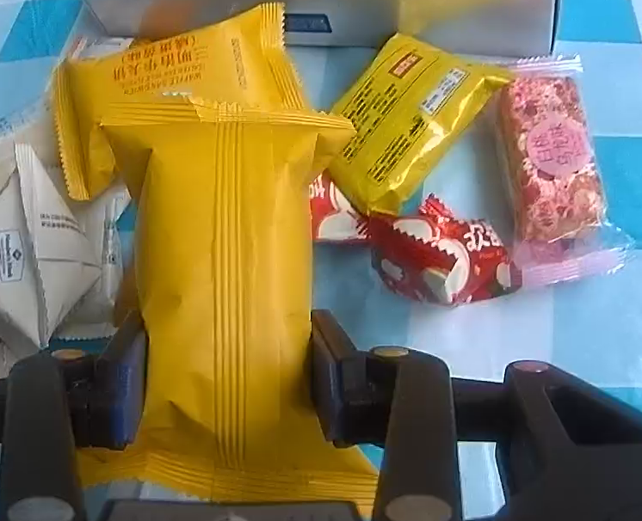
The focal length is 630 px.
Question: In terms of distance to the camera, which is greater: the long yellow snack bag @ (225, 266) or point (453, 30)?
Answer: point (453, 30)

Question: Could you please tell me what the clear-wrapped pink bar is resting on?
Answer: A blue and white checked surface

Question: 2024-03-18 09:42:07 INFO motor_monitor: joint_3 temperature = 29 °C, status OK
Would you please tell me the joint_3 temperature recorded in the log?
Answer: 29 °C

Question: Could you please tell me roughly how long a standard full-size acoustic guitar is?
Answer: A standard full-size acoustic guitar is roughly one metre long.

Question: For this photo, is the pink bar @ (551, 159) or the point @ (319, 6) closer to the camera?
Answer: pink bar

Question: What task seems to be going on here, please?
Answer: Picking up a packaged item

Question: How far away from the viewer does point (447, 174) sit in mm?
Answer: 263

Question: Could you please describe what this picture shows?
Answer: A dark gripper is around a yellow sealed packet, with other wrapped snack-like packets lying on a blue and white checked surface.

